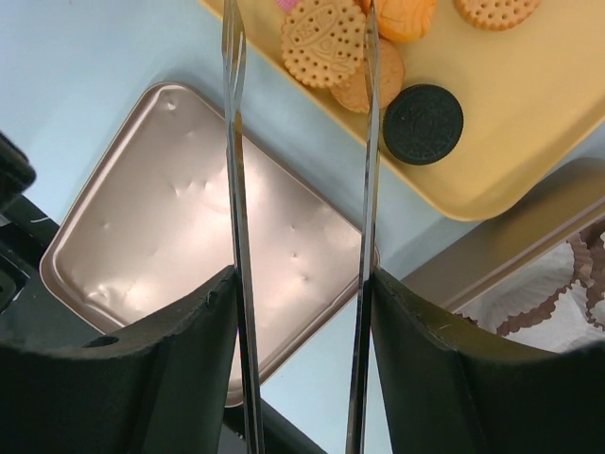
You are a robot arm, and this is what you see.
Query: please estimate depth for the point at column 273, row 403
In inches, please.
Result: That's 12.0 in.
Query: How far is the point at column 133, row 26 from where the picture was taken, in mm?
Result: Around 217 mm.
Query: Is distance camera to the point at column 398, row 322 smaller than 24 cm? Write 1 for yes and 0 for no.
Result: 1
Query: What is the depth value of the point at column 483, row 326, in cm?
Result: The depth is 23.6 cm.
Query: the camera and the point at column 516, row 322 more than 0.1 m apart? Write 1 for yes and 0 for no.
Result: 1
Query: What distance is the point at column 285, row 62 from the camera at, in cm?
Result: It's 20.3 cm away.
